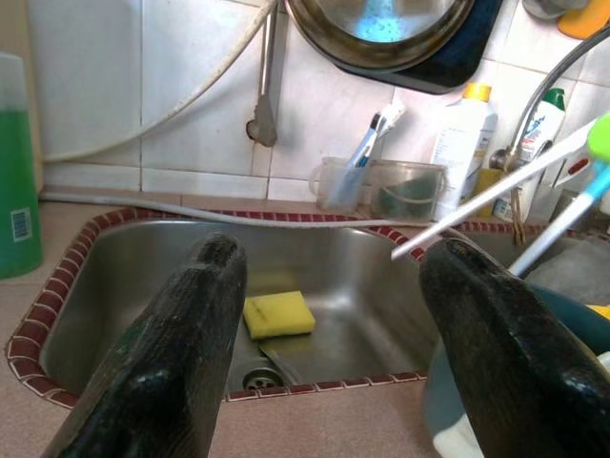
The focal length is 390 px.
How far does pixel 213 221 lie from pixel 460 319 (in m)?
0.473

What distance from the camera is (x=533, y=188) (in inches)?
27.87

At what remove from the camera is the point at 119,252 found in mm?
462

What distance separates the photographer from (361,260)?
59.2 centimetres

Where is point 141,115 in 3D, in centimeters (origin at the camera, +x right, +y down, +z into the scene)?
(-23.0, -15.3, 52.6)

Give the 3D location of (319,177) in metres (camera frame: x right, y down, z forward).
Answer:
(0.019, -0.080, 0.621)

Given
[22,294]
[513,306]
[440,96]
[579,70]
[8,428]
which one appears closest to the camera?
[513,306]

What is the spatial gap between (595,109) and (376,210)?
547mm

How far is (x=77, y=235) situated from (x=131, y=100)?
211mm

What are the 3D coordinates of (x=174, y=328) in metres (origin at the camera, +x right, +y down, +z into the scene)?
(-0.022, 0.017, 0.062)

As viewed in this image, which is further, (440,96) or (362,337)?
(440,96)

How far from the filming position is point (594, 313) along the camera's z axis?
8.08 inches

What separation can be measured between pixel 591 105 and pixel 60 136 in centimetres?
93.9

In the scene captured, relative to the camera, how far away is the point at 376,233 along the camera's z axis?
22.99 inches

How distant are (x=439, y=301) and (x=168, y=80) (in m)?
0.529

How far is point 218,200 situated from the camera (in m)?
0.584

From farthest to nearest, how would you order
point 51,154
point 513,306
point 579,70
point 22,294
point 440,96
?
point 579,70, point 440,96, point 51,154, point 22,294, point 513,306

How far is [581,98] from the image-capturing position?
0.746 metres

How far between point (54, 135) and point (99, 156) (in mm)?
56

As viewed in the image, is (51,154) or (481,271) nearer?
(481,271)

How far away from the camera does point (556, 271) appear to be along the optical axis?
686 millimetres

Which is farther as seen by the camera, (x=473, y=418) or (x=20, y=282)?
(x=20, y=282)

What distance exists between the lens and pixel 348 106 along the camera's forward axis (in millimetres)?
614
